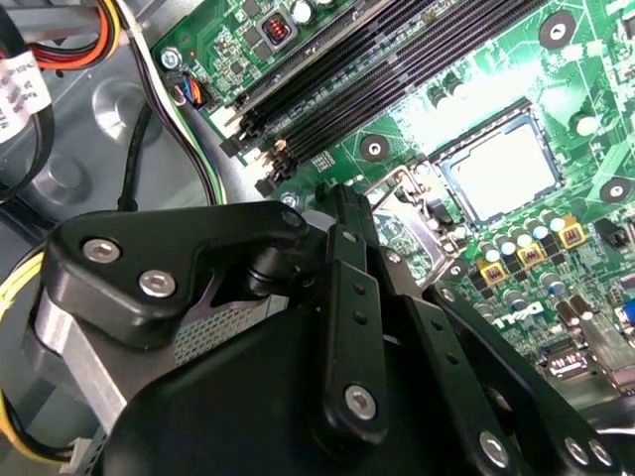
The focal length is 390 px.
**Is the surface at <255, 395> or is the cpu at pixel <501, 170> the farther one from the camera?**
the cpu at pixel <501, 170>

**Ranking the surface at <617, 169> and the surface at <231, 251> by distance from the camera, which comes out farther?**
the surface at <617, 169>

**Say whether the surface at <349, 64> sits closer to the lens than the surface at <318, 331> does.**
nope

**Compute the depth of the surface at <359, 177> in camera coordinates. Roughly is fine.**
roughly 17 cm

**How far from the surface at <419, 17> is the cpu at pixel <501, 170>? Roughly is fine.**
roughly 7 cm

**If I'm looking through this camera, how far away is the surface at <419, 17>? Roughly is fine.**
roughly 13 cm

